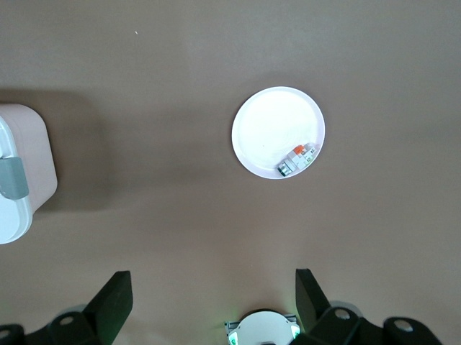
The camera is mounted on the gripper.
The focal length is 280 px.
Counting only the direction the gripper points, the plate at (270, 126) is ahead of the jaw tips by 0.409 meters.
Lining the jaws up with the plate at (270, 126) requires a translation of 0.091 meters right and 0.107 meters up.
